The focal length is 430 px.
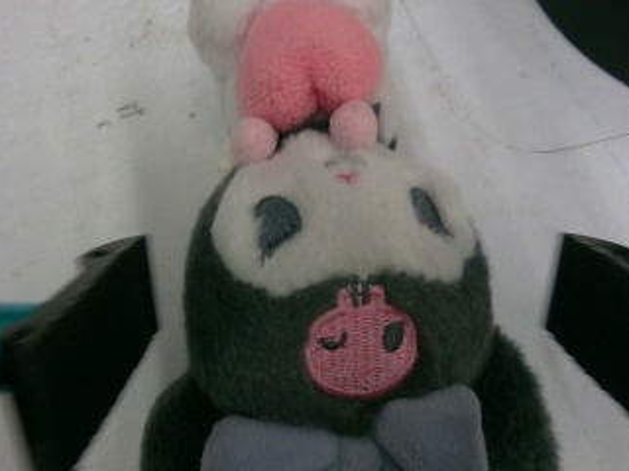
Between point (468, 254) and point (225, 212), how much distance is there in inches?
1.73

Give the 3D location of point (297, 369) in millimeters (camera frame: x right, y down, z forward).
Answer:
(-3, 22, 70)

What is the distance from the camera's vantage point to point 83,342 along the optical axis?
0.07 meters

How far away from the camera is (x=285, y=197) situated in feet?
0.25

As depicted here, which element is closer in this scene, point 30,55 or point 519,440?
point 519,440

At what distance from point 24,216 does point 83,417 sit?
3.49 inches

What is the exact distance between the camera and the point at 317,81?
8.1 cm

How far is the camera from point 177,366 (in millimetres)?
115

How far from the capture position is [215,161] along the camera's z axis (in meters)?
0.13

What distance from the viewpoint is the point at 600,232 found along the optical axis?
12.3cm

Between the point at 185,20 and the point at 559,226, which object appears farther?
the point at 185,20

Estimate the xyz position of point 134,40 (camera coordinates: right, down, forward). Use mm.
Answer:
(-63, -68, 147)

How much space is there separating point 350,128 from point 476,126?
7.2cm

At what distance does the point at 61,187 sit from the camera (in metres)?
0.13

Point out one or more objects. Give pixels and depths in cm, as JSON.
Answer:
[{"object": "grey bow", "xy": [433, 432], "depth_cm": 6.9}]

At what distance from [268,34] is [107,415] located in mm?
76

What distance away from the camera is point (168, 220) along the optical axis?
0.13m

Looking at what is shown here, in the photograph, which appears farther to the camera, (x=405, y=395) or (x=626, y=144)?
(x=626, y=144)
